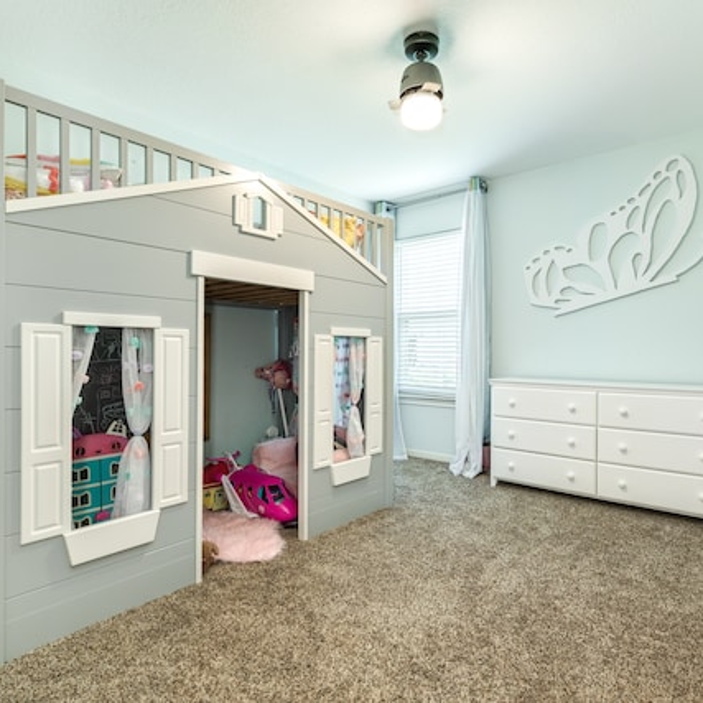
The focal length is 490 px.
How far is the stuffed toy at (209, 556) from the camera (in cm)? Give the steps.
Edge pixels: (206, 540), (207, 572)
True span: about 15.2 cm
Span in the image = sqrt((207 - 206)^2 + (572 - 540)^2) = 32 px
Distance = focal length * true span / span in the image = 490 * 15.2 / 32 = 232.8 cm
